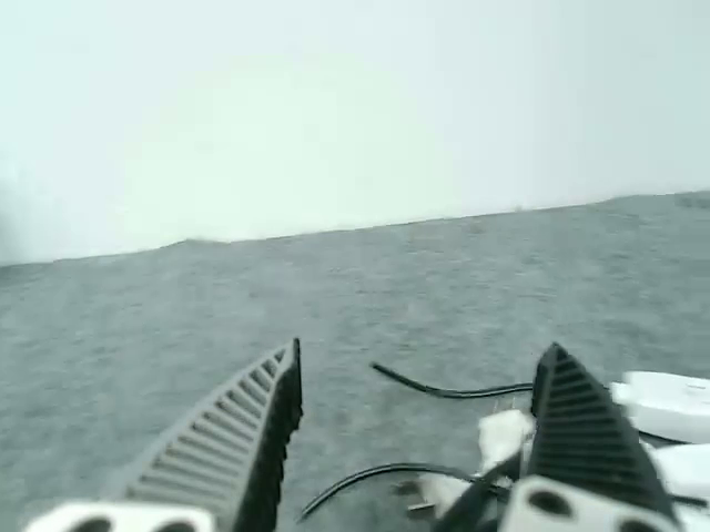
Measured from the camera, is the surface at <347, 228> farther than the surface at <604, 327>? (yes/no) Answer: Yes.
depth of the surface at <357, 282> Answer: Roughly 15.3 in.
how far away is the surface at <369, 304> from the camera in this shot Answer: Roughly 14.3 in.
